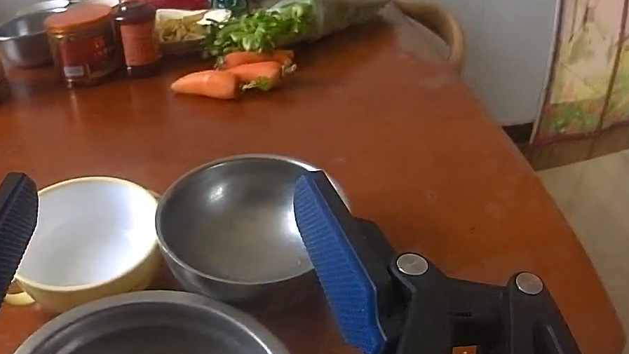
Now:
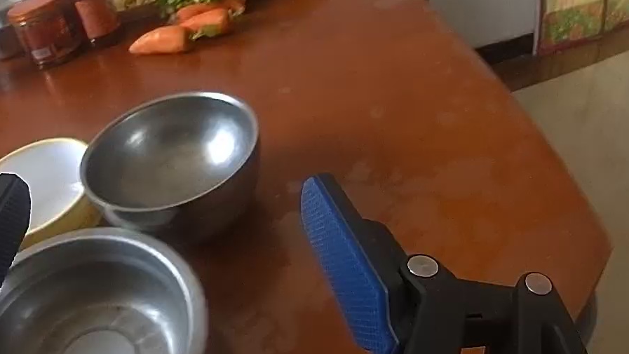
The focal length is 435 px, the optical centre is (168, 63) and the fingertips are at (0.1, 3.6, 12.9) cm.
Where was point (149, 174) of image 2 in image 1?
[233, 241]
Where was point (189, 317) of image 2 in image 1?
out of view
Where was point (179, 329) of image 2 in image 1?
out of view
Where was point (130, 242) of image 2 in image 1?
[210, 311]
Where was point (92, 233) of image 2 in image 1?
[166, 296]
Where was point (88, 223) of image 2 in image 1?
[158, 284]
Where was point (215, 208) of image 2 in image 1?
[295, 283]
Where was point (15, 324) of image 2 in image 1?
out of view
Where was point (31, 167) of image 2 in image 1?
[78, 206]
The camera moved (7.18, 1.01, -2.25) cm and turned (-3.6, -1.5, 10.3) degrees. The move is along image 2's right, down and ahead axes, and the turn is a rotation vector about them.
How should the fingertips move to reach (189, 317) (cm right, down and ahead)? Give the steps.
Same point in image 1: out of view, so can't triangulate
Estimated depth ~ 17.8 cm
Right of the camera ~ 1.0 cm
Down from the camera ~ 11.9 cm
Offset = (right, down, depth) - fingertips = (1.0, 11.9, 17.8) - (0.1, 3.6, 12.9) = (0.9, 8.3, 4.9) cm
Between the fingers? no
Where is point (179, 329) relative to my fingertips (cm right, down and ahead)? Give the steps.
Same point in image 1: out of view, so can't triangulate
Estimated depth ~ 19.9 cm
Right of the camera ~ 0.6 cm
Down from the camera ~ 14.1 cm
Offset = (right, down, depth) - fingertips = (0.6, 14.1, 19.9) - (0.1, 3.6, 12.9) = (0.5, 10.5, 7.0) cm
Between the fingers? no
